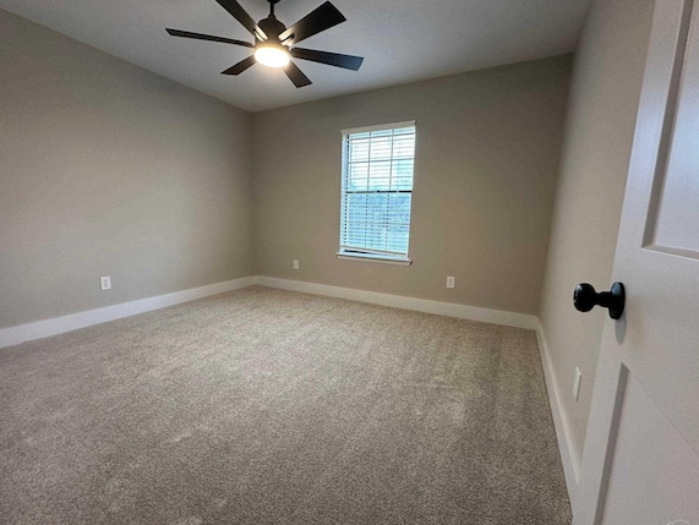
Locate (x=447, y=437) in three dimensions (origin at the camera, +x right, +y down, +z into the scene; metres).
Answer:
(0.48, 0.86, 1.51)

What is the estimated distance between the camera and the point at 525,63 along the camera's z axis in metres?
2.80

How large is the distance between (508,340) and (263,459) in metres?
2.27

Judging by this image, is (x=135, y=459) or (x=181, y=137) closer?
(x=135, y=459)

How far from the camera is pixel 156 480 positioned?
1.20m

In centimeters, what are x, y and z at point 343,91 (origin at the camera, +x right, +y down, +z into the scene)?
(-8, -193, 353)

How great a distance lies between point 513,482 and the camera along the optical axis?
1.27 metres

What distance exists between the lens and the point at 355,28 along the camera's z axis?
2359 millimetres

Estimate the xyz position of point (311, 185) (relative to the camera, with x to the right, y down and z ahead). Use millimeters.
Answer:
(-499, -994, 4010)

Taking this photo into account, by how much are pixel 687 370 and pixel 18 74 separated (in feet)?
12.4

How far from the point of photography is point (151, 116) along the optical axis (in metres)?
3.13

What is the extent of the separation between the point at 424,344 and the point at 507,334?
2.87ft

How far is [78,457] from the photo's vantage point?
1.30 m

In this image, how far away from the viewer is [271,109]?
163 inches

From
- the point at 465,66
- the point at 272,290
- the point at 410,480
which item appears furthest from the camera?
the point at 272,290

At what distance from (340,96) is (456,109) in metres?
1.35

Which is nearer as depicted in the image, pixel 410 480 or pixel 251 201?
pixel 410 480

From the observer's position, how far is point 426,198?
3367mm

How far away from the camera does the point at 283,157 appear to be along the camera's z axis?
415 centimetres

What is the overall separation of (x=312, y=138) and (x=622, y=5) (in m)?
3.07

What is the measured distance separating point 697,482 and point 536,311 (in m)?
3.04

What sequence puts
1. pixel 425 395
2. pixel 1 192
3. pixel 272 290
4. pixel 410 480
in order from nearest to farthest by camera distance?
pixel 410 480 → pixel 425 395 → pixel 1 192 → pixel 272 290

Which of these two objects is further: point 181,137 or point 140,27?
point 181,137
